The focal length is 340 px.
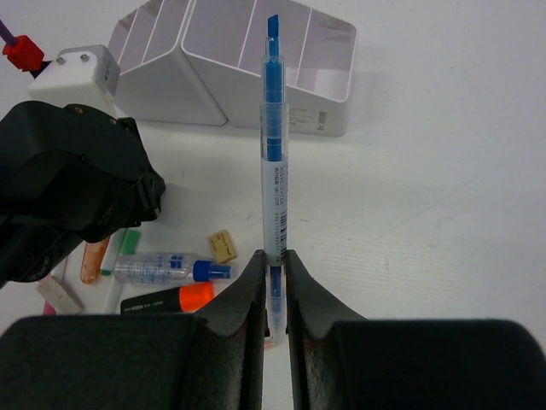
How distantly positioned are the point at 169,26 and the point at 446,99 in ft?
1.00

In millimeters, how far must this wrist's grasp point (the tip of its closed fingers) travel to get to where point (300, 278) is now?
41

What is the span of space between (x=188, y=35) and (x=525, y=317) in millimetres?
399

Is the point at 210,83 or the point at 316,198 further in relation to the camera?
the point at 316,198

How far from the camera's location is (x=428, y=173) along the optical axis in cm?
35.9

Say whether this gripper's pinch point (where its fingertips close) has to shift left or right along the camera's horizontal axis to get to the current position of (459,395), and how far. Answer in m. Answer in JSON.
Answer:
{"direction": "right", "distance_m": 0.017}

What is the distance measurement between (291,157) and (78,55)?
224mm

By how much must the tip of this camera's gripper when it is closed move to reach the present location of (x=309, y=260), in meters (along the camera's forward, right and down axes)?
(0.205, 0.032, 0.035)

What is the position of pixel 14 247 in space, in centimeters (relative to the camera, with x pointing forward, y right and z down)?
(19.2, -15.3, 2.1)

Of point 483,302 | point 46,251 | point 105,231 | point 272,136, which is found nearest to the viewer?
point 272,136

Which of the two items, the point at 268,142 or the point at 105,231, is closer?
the point at 268,142

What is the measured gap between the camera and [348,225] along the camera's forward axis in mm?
358

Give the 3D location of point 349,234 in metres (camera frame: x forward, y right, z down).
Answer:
(0.355, 0.074, 0.026)

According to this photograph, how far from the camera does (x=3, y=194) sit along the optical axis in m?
0.16

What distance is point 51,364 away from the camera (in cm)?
3.1

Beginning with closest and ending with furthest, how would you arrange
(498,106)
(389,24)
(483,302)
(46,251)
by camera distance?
(46,251), (483,302), (498,106), (389,24)

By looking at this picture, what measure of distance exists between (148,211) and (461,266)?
30.8 centimetres

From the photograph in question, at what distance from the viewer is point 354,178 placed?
0.37m

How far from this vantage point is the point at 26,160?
0.511 ft

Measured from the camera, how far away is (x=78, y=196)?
19.0cm

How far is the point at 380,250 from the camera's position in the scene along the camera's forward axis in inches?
13.59

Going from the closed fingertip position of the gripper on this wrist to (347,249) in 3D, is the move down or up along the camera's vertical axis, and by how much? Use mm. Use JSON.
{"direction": "down", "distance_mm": 23}

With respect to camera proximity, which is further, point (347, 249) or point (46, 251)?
point (347, 249)

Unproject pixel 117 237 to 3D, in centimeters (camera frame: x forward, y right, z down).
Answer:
(39.3, -19.1, 3.2)

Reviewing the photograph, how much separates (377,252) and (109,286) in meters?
0.30

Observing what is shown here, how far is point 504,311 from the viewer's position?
0.31 meters

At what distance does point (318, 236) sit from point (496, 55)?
29.6 cm
